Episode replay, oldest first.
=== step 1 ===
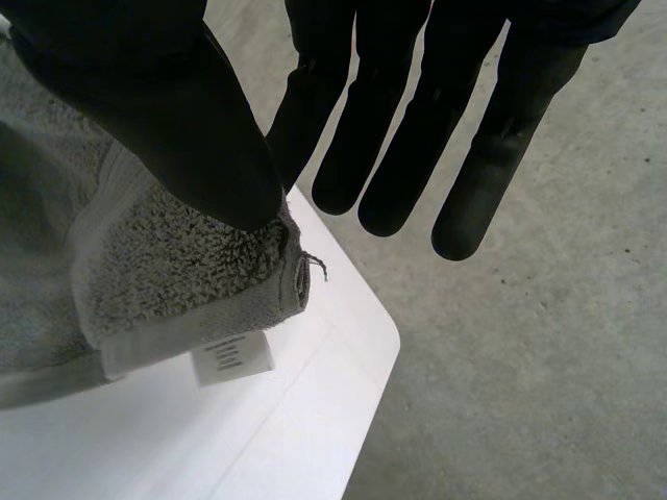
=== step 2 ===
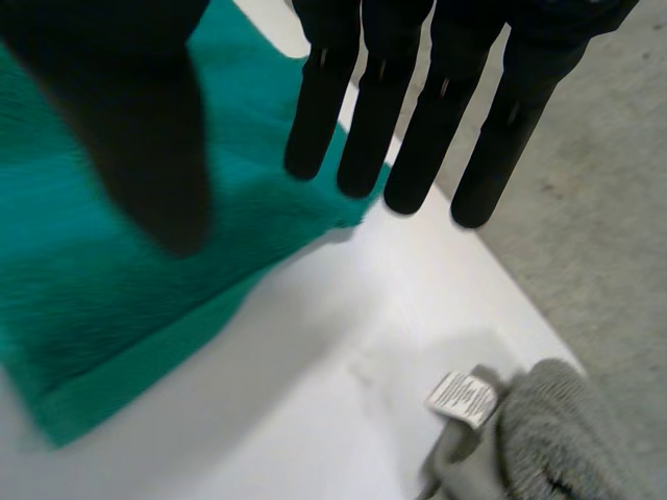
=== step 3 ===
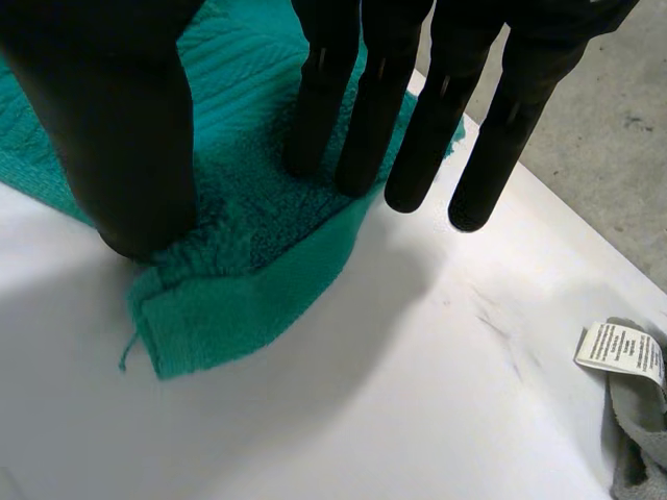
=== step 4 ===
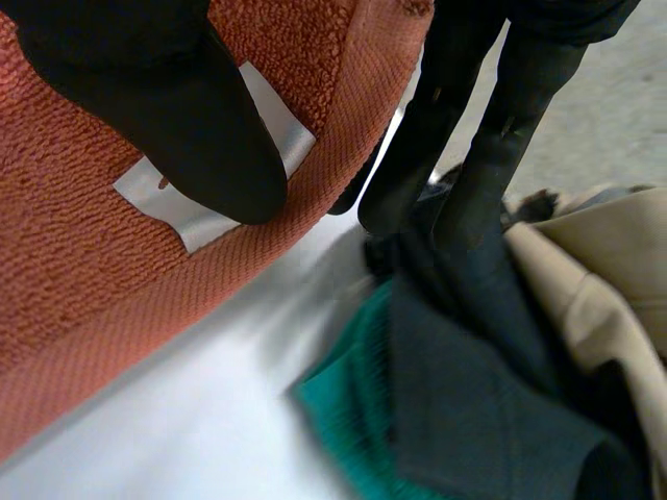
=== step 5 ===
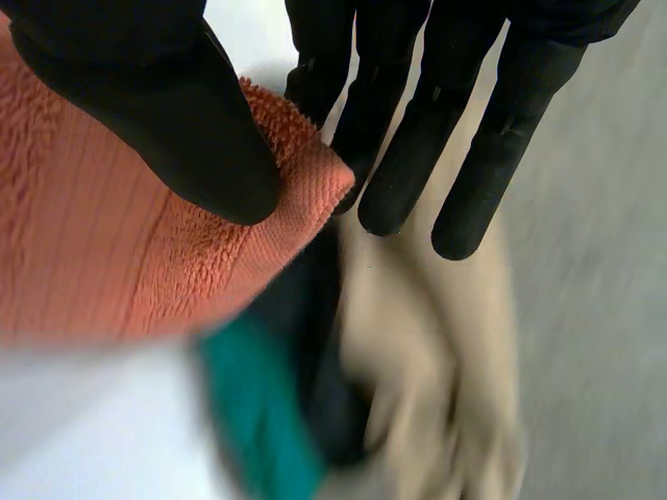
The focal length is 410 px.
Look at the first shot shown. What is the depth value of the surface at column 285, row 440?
0.434m
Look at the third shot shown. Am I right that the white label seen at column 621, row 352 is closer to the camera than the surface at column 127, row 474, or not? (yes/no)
No
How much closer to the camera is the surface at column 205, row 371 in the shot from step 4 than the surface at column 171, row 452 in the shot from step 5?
0.055m
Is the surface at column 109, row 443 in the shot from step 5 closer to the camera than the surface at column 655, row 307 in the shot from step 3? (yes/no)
Yes
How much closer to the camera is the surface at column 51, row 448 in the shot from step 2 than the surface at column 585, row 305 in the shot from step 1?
0.525m
